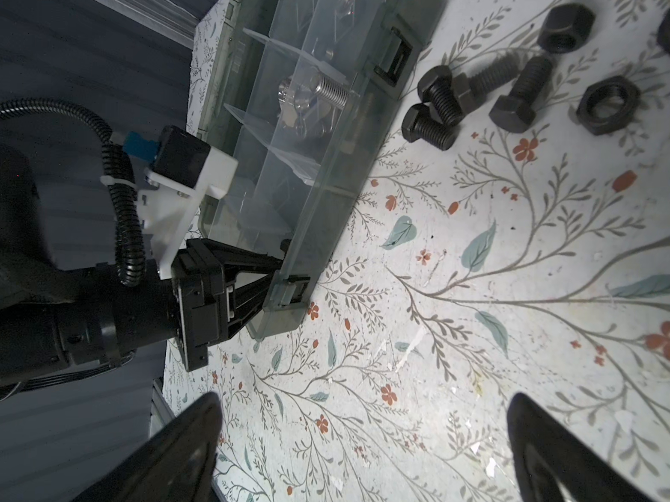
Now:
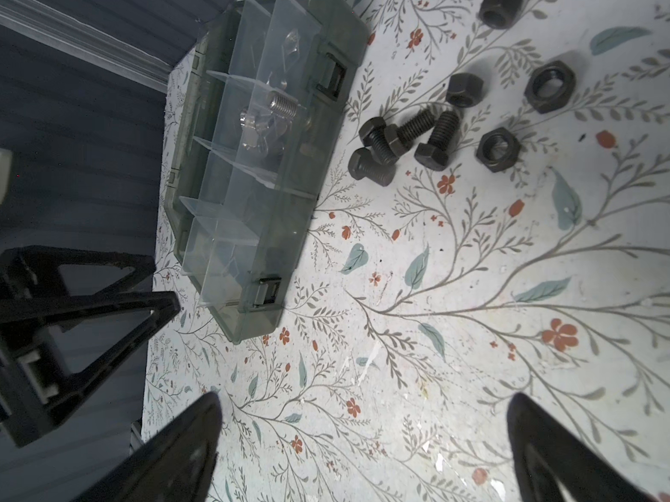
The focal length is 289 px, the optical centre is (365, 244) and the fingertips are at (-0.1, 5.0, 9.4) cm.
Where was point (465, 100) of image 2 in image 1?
[565, 42]
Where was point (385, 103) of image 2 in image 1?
[450, 51]
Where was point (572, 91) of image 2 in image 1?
out of view
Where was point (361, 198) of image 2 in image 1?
[412, 164]
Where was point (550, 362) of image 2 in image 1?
[655, 374]
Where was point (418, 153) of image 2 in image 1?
[498, 108]
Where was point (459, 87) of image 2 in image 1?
[564, 22]
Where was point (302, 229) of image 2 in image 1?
[341, 218]
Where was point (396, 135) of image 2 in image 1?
[468, 86]
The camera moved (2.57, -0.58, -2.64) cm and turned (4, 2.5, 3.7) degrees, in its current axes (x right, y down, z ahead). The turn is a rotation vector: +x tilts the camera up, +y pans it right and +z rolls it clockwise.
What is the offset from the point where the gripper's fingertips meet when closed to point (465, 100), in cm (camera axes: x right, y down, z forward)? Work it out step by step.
Match in image 1: (565, 42)
Lens distortion: small
Corrected for the turn = (565, 42) rotated by (-4, -2.5, -3.7) degrees = (527, 65)
Parallax in x = 527 − 465 = 62 px
Pixels from centre = 527 − 365 = 162 px
Depth = (focal length × move right − pixels from centre × move ahead) ÷ parallax = (289 × 2.57 − 162 × (-2.64)) ÷ 62 = (742.73 − (-427.68)) ÷ 62 = 1170.41 ÷ 62 = 18.9 cm
Right of the camera ≈ 6.6 cm
Down from the camera ≈ -8.8 cm
From the fingertips = (right, down, depth) − fingertips = (6.6, -8.8, 18.9) − (-0.1, 5.0, 9.4) = (6.7, -13.8, 9.5) cm
Would the fingertips close on that exact spot? no
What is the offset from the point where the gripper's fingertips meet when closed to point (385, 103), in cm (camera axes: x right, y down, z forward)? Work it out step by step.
Match in image 1: (450, 51)
Lens distortion: small
Corrected for the turn = (450, 51) rotated by (-4, -2.5, -3.7) degrees = (422, 76)
Parallax in x = 422 − 385 = 37 px
Pixels from centre = 422 − 365 = 57 px
Depth = (focal length × move right − pixels from centre × move ahead) ÷ parallax = (289 × 2.57 − 57 × (-2.64)) ÷ 37 = (742.73 − (-150.48)) ÷ 37 = 893.21 ÷ 37 = 24.1 cm
Right of the camera ≈ 1.7 cm
Down from the camera ≈ -11.1 cm
From the fingertips = (right, down, depth) − fingertips = (1.7, -11.1, 24.1) − (-0.1, 5.0, 9.4) = (1.8, -16.1, 14.7) cm
Would the fingertips close on that exact spot? no
